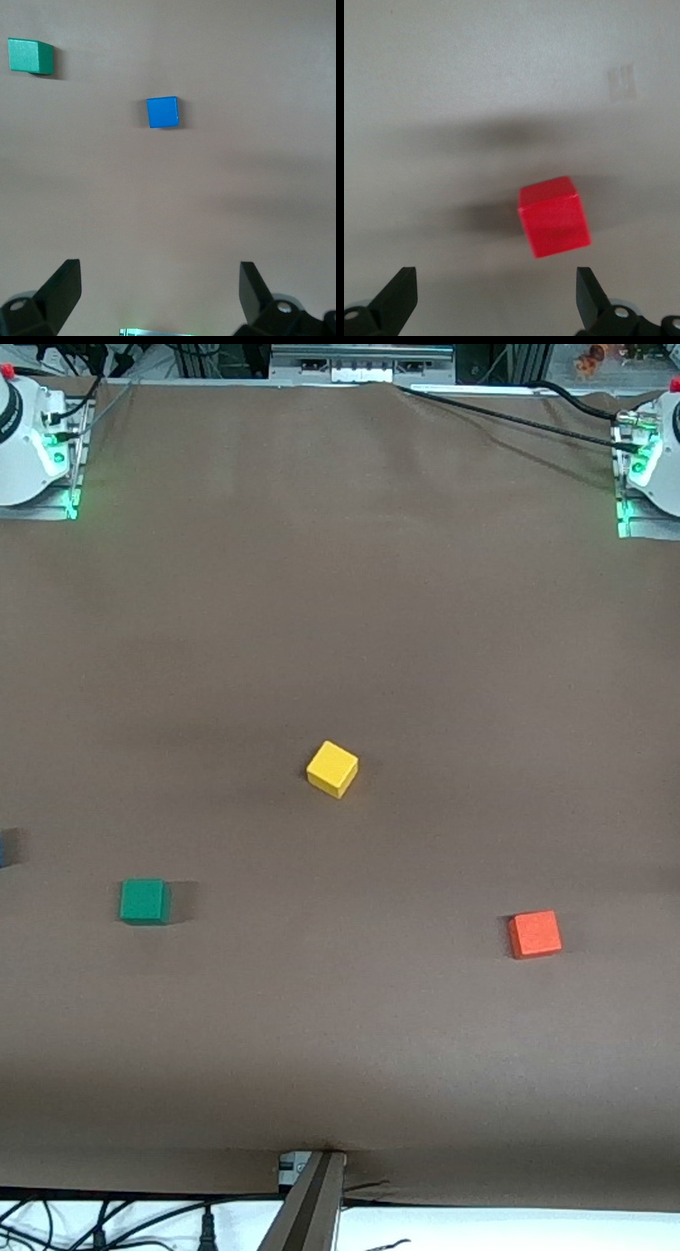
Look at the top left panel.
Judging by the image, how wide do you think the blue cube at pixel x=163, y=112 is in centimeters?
5.3 centimeters
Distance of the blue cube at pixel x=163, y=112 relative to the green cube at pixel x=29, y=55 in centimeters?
23.2 centimeters
